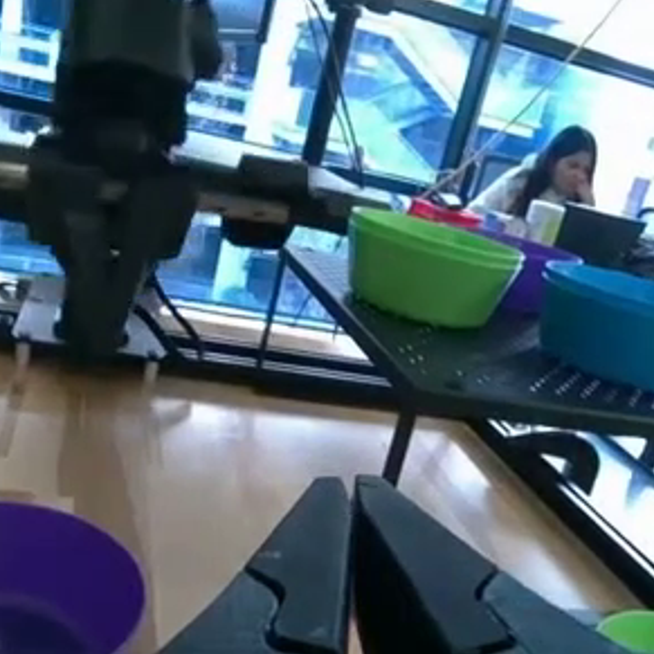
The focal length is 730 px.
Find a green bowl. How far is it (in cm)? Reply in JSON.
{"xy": [439, 286], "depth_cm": 45.1}
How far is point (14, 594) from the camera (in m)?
0.330
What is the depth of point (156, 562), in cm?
40.0
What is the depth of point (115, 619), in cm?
31.2
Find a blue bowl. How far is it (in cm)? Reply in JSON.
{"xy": [648, 344], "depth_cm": 41.9}
